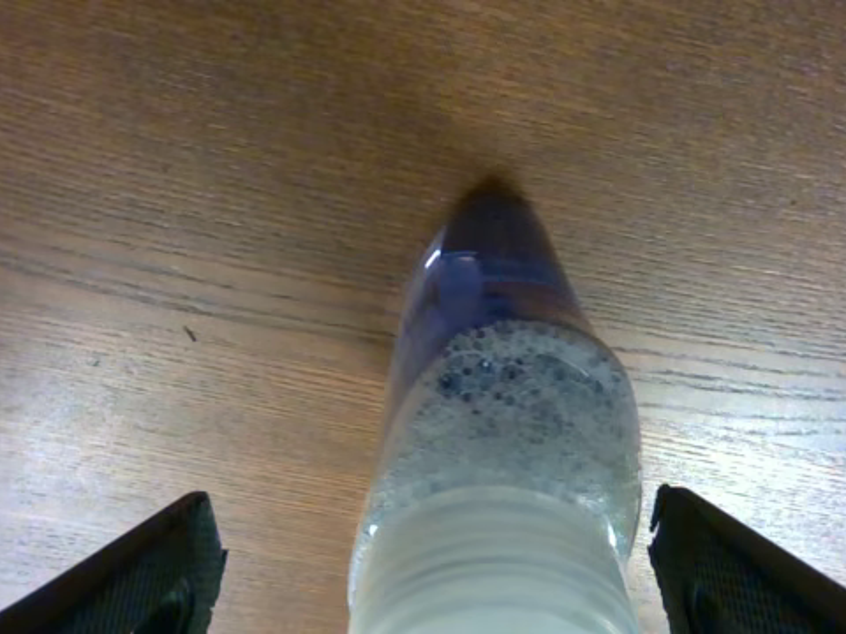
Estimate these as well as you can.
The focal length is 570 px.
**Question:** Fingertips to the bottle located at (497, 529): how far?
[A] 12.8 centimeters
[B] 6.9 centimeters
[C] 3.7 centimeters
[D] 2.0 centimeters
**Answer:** D

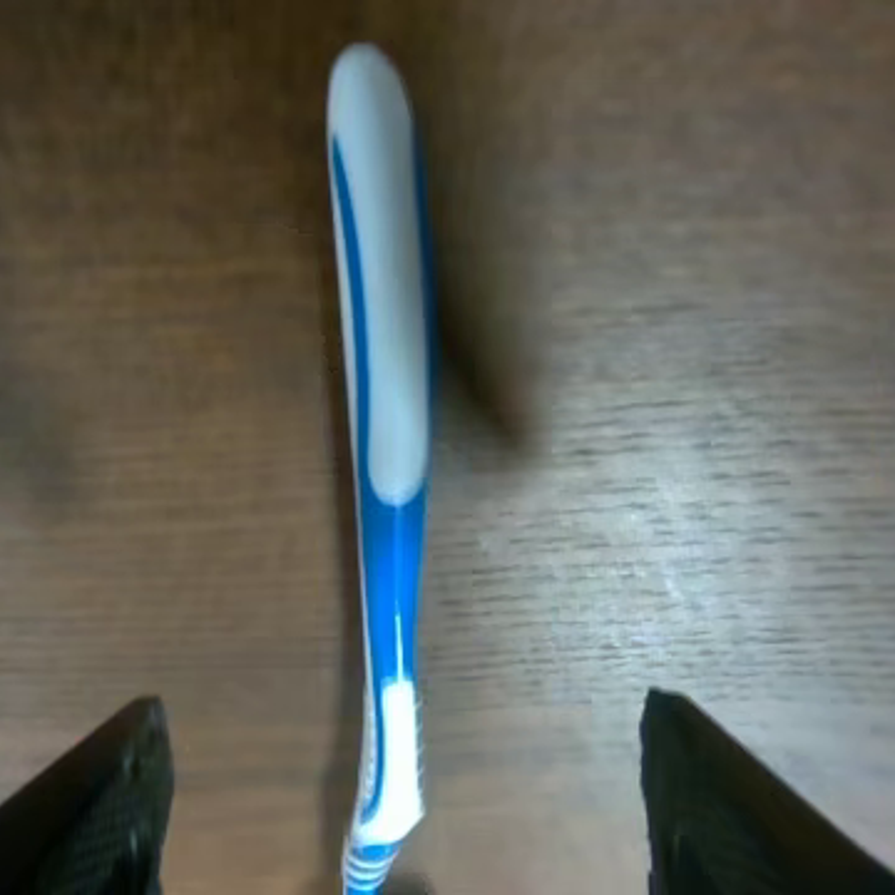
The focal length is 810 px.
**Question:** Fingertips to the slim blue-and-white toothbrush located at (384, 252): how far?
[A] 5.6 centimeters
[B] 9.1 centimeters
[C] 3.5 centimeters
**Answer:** A

